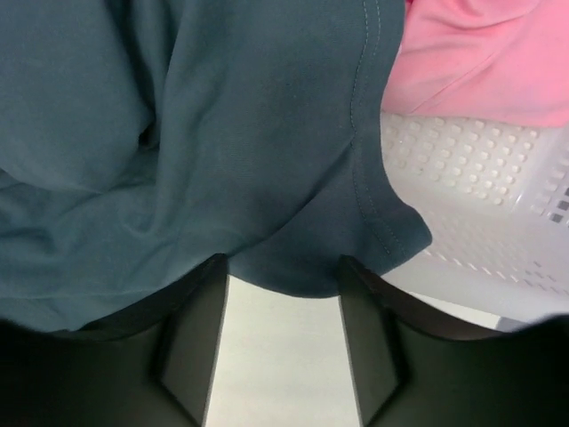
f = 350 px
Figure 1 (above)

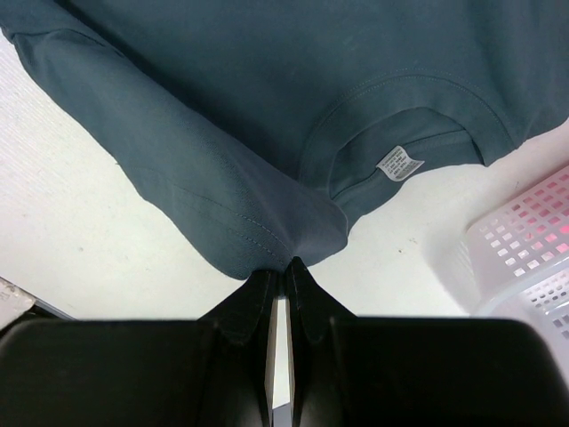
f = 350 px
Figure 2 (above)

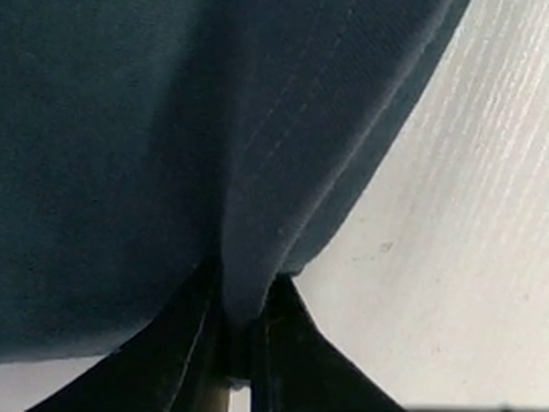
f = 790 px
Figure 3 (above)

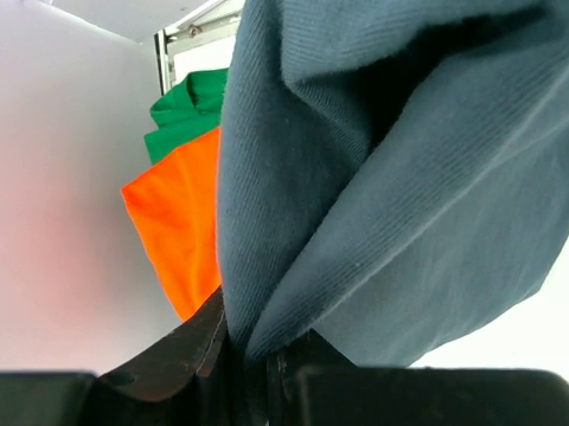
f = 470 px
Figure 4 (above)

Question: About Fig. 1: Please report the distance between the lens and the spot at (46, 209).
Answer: Roughly 23.3cm.

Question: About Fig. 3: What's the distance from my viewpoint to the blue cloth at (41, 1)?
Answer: Roughly 11.8cm.

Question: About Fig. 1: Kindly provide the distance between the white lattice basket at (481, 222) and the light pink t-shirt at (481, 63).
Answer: Roughly 11.8cm.

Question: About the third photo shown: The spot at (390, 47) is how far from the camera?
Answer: Roughly 13.0cm.

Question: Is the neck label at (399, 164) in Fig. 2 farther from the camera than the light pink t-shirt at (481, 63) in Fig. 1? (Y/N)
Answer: Y.

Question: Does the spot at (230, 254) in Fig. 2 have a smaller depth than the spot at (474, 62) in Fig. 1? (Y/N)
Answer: Y.

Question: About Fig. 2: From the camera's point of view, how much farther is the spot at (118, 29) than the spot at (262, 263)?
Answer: Roughly 9.3cm.

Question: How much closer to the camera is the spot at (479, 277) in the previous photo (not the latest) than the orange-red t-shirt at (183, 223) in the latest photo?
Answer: 22.6cm.

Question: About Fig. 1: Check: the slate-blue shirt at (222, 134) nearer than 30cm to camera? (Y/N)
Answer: Y.

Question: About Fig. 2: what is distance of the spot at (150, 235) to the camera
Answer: Roughly 32.5cm.

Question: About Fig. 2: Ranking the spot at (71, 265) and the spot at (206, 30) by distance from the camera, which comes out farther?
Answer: The spot at (71, 265).

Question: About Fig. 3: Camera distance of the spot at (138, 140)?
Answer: Roughly 13.3cm.

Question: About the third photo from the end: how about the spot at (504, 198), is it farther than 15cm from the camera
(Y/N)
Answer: Y.

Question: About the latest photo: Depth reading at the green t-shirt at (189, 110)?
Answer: Roughly 46.0cm.

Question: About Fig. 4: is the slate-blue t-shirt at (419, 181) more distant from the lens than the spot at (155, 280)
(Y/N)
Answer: N.

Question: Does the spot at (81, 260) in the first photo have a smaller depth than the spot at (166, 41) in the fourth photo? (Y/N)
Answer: Y.

